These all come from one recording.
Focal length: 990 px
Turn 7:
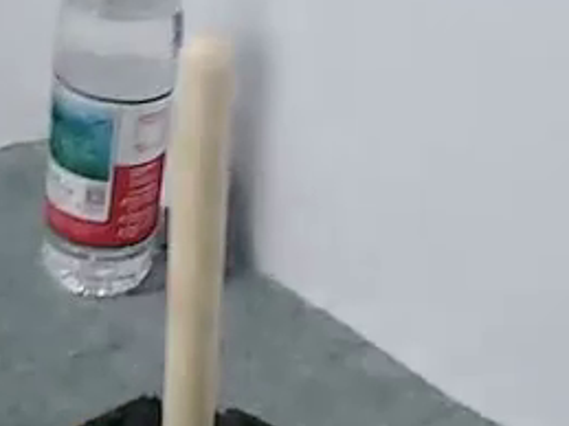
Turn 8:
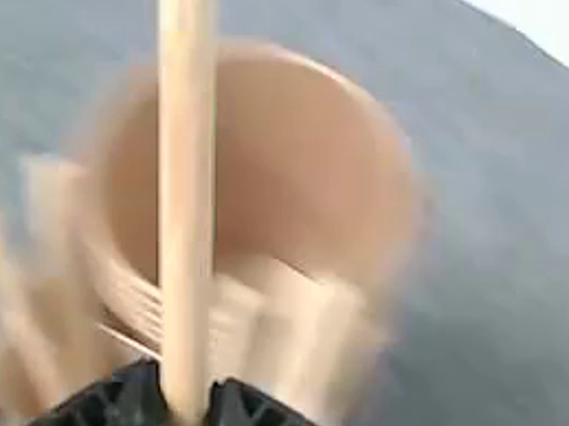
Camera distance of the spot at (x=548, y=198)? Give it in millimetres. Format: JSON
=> {"value_mm": 505}
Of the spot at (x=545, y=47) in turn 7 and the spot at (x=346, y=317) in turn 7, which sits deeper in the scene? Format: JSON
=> {"value": "spot at (x=346, y=317) in turn 7"}
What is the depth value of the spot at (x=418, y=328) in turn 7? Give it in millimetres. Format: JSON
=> {"value_mm": 506}
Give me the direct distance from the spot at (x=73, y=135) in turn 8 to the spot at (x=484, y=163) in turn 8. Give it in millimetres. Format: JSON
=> {"value_mm": 221}
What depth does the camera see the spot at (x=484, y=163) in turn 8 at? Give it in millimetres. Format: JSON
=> {"value_mm": 518}
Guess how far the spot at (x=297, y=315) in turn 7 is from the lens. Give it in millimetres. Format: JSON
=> {"value_mm": 546}
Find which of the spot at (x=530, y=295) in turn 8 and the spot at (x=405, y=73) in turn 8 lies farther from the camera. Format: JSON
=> {"value": "spot at (x=405, y=73) in turn 8"}
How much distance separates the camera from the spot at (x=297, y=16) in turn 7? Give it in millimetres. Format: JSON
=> {"value_mm": 492}
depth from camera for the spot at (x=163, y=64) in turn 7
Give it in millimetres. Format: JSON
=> {"value_mm": 469}
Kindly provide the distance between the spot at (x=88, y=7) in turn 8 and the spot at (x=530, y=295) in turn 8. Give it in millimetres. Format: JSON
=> {"value_mm": 316}
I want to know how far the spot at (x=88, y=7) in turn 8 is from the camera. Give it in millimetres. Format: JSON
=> {"value_mm": 607}
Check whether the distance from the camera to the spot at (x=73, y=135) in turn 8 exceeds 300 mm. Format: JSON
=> {"value": true}
